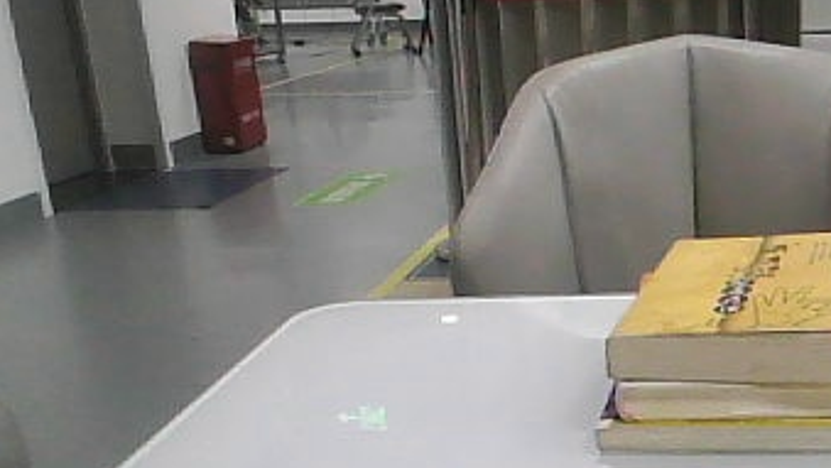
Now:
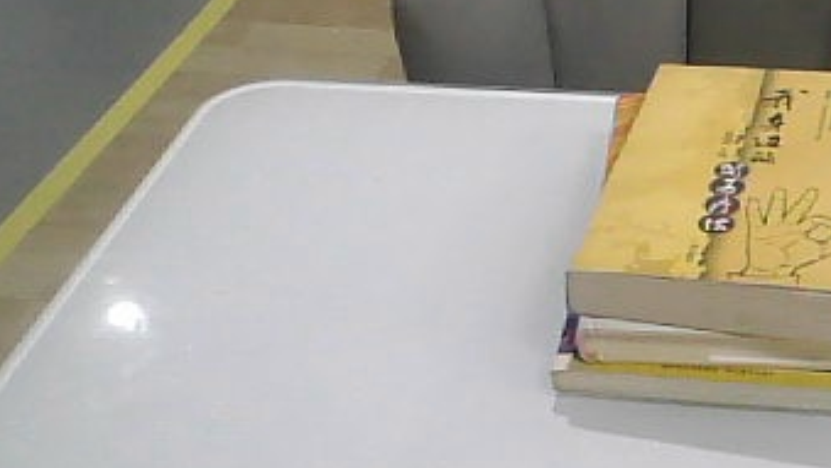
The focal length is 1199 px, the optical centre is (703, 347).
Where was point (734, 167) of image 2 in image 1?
[741, 281]
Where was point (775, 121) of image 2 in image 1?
[774, 259]
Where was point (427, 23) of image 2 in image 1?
[478, 273]
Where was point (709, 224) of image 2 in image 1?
[723, 309]
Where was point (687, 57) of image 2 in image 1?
hidden
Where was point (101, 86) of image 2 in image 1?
hidden
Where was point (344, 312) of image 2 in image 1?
[414, 419]
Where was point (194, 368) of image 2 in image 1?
[288, 456]
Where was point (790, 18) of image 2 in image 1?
hidden
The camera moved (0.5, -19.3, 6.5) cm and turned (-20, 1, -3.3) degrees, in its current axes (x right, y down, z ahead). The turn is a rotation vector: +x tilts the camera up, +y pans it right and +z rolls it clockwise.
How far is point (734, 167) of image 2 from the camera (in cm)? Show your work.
Same point in image 1: (741, 281)
Lens distortion: small
Corrected for the turn = (741, 281) rotated by (20, -1, 3.3) degrees = (739, -163)
Shift in y = -163 - 167 = -330 px
Pixels from centre = -163 - 347 = -510 px
Depth = (focal length * move down - pixels from centre * move ahead) / shift = (1199 * (-19.3) - (-510) * 6.5) / (-330) = (-23140.7 - (-3315)) / (-330) = -19825.7 / (-330) = 60.1 cm
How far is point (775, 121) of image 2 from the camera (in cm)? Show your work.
Same point in image 1: (774, 259)
Lens distortion: small
Corrected for the turn = (774, 259) rotated by (20, -1, 3.3) degrees = (777, -187)
Shift in y = -187 - 121 = -308 px
Pixels from centre = -187 - 347 = -534 px
Depth = (focal length * move down - pixels from centre * move ahead) / shift = (1199 * (-19.3) - (-534) * 6.5) / (-308) = (-23140.7 - (-3471)) / (-308) = -19669.7 / (-308) = 63.9 cm
